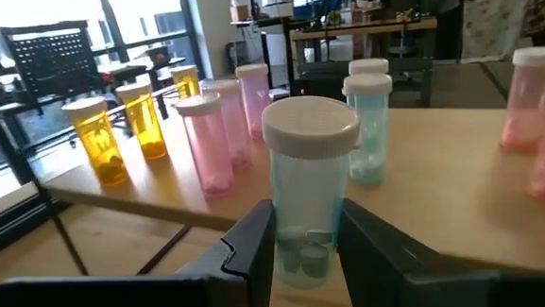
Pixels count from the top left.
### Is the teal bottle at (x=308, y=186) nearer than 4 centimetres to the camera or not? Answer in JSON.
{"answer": false}

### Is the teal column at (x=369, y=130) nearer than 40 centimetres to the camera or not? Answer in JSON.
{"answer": true}

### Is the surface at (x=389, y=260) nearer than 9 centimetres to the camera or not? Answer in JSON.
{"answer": true}

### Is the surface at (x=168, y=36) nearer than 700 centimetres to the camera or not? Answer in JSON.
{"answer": true}

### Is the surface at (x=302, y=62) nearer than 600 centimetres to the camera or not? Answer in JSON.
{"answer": true}

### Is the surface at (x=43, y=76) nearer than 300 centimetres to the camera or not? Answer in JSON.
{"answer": true}

